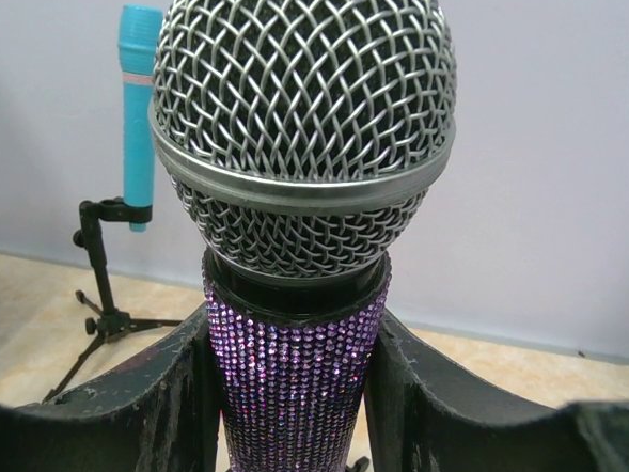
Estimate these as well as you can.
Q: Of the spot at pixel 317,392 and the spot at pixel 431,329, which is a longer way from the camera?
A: The spot at pixel 431,329.
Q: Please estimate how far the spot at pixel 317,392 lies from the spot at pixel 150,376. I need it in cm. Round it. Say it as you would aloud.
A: Four centimetres.
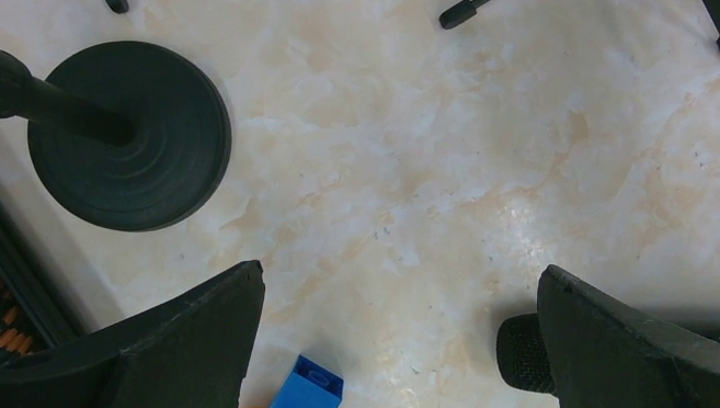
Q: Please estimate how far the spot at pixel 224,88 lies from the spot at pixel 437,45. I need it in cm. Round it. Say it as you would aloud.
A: Thirteen centimetres.
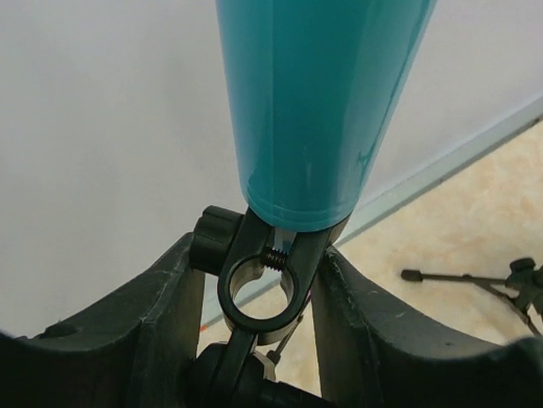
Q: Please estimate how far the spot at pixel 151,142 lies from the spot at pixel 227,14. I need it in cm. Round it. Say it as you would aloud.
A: Twenty-seven centimetres.
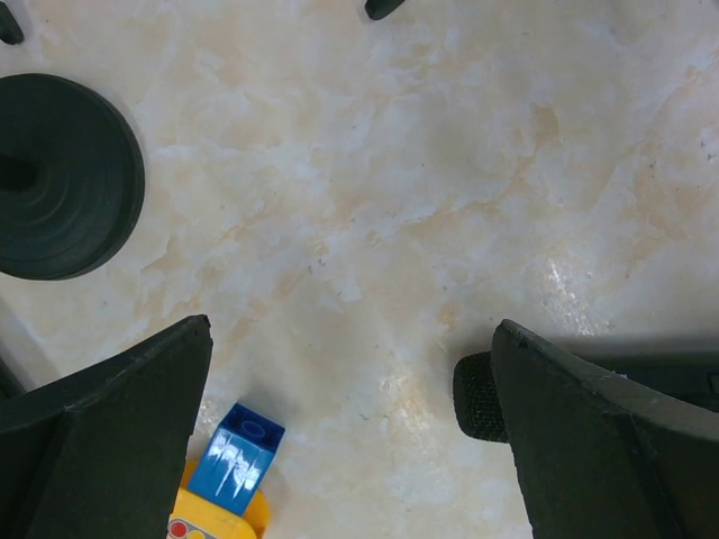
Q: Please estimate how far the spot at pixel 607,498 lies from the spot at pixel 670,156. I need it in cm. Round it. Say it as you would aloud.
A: Twenty-three centimetres.
